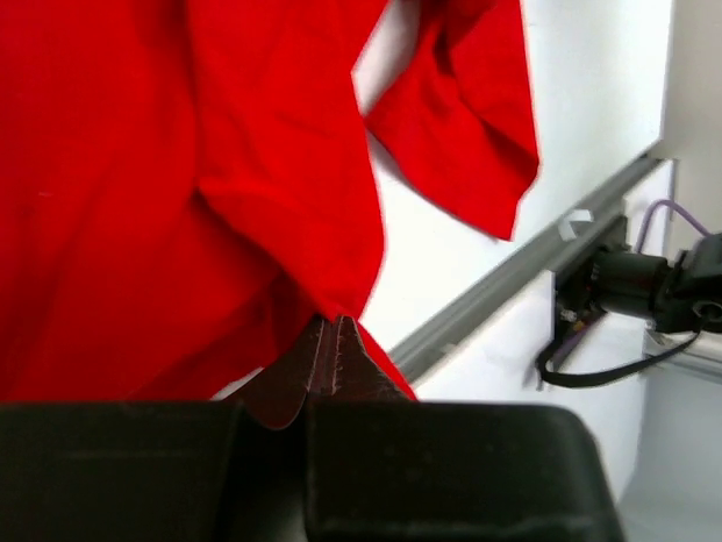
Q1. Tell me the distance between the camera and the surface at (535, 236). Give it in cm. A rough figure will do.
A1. It's about 37 cm away.

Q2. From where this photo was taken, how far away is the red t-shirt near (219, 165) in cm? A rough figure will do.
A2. It's 16 cm away.

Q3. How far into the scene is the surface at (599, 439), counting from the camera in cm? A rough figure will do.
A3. Roughly 65 cm.

